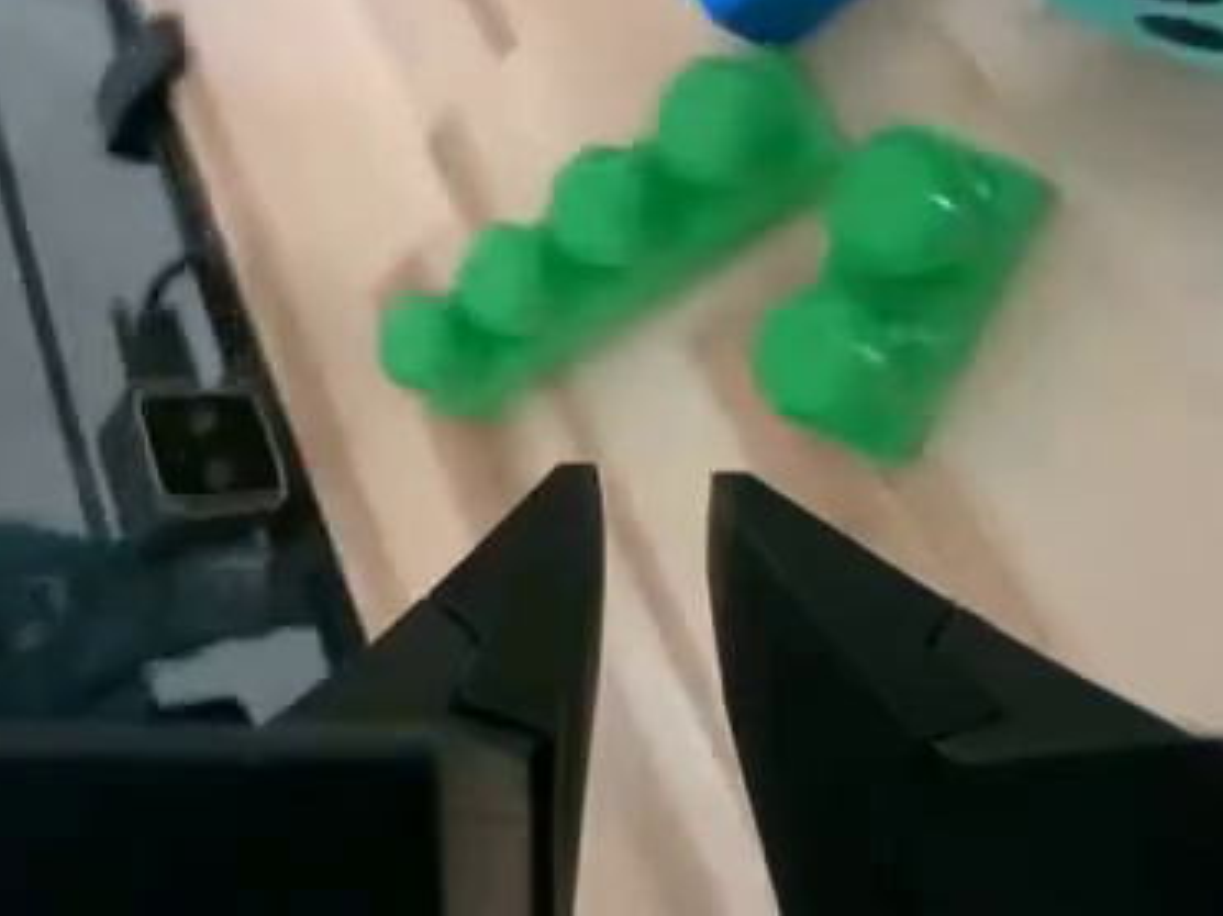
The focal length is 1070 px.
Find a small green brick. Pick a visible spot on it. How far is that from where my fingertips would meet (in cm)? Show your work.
Where the fingertips would meet: at (657, 510), depth: about 10.9 cm
Small green brick: at (667, 202), depth: about 23.2 cm
Ahead = object depth - fingertip depth = 23.2 - 10.9 = 12.3 cm
Right of the fingertips: about 1.4 cm
Down from the fingertips: about -4.6 cm
Straight-line distance = sqrt(ahead^2 + right^2 + down^2) = sqrt(12.3^2 + 1.4^2 + (-4.6)^2) = 13.2 cm
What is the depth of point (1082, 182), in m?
0.205
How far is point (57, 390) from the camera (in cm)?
224.7
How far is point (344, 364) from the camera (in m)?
0.336
